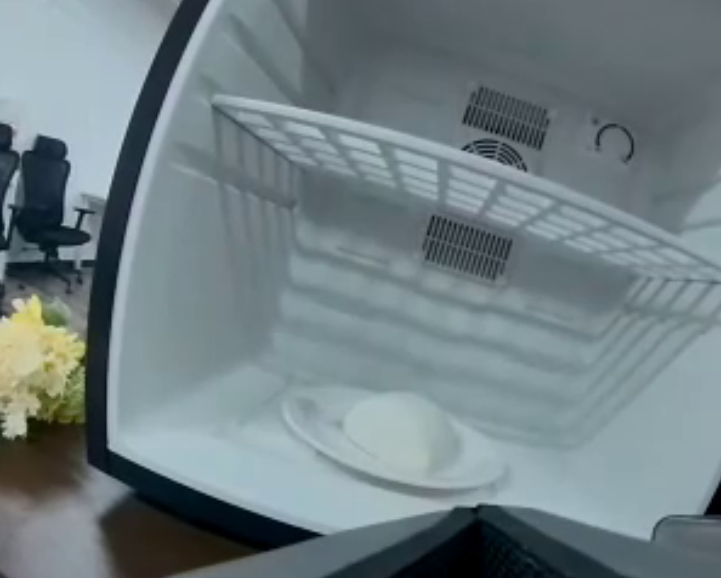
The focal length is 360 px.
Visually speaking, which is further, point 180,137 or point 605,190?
point 605,190

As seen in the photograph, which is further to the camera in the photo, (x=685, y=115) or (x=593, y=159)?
(x=593, y=159)

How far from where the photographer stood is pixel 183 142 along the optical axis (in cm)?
21.7

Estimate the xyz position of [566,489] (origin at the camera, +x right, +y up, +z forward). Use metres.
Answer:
(0.163, -0.169, 0.243)

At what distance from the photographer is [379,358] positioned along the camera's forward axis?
39.0 cm

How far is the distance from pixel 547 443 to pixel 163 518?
1.151ft

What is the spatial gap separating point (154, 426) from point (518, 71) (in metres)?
0.448

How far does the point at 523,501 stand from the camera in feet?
0.737

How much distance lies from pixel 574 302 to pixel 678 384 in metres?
0.160

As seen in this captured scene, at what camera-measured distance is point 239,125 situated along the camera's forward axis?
0.257 metres

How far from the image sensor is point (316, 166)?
338 millimetres

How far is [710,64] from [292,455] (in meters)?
0.448

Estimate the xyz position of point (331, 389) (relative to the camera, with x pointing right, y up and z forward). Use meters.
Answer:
(-0.032, -0.102, 0.379)

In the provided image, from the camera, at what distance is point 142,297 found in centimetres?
22.2

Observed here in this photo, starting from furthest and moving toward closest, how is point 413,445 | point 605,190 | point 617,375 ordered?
point 605,190 → point 617,375 → point 413,445

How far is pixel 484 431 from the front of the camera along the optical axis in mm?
348

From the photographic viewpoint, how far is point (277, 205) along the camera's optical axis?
1.150 ft
